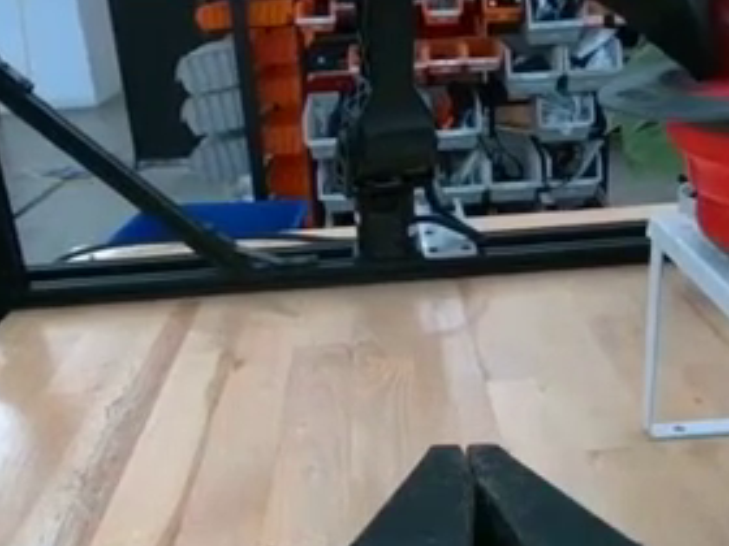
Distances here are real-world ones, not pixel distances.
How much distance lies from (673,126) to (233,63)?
2571 mm

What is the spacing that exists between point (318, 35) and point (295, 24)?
12.7 centimetres

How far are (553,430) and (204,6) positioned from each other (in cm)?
257.4

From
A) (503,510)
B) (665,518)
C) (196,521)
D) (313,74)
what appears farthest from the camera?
(313,74)

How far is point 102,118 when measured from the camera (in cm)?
507.0

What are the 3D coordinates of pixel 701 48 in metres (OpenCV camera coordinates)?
(0.153, -0.102, 0.385)

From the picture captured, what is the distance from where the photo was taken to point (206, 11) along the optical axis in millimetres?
2817

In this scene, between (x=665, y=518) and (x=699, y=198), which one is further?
(x=665, y=518)

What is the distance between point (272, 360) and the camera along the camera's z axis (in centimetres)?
64.9

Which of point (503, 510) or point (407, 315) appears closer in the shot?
point (503, 510)

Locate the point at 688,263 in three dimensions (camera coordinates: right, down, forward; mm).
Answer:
(158, -4, 405)

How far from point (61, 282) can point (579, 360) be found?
0.492 meters

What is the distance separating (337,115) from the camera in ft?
7.907

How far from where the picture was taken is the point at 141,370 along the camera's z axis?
647mm

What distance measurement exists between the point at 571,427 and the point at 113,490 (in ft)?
0.930

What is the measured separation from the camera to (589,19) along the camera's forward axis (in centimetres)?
228.0

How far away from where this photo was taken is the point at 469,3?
233.5 cm

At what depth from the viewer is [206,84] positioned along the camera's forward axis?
283.2cm

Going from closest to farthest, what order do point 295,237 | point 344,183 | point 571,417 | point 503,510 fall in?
point 503,510 → point 571,417 → point 344,183 → point 295,237

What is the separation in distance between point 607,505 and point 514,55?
6.734 feet

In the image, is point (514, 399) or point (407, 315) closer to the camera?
point (514, 399)

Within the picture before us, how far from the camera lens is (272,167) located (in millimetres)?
2910

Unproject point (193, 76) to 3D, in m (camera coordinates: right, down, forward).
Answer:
(-0.564, -0.646, 2.836)
